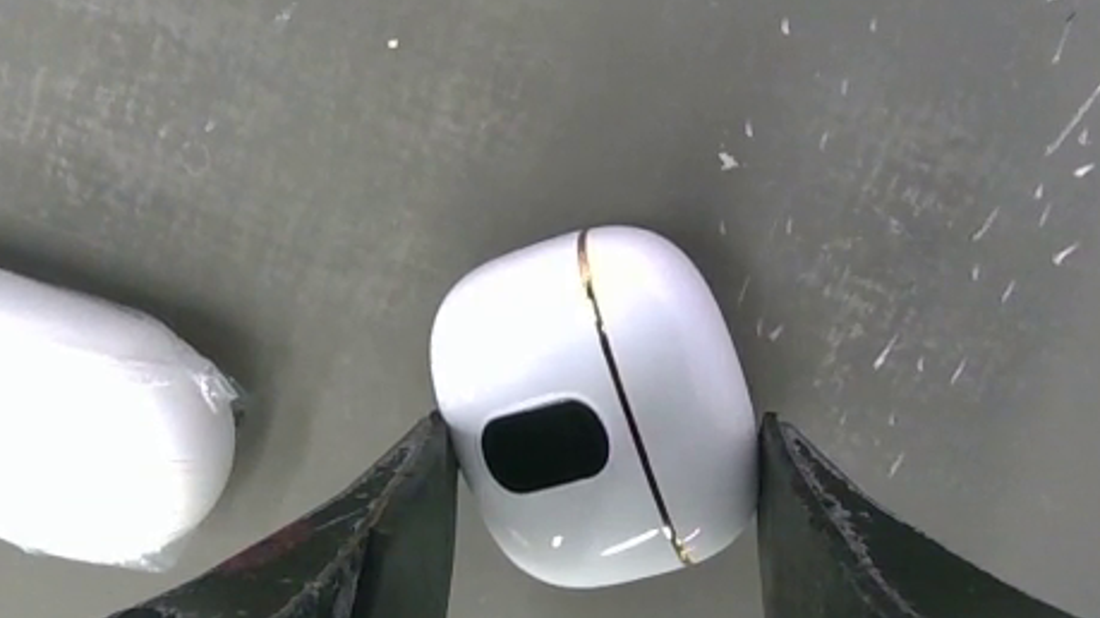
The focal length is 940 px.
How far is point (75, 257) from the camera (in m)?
0.153
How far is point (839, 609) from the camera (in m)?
0.088
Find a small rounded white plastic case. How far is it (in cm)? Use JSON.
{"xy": [590, 379], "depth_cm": 13.0}
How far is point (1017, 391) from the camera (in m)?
0.158
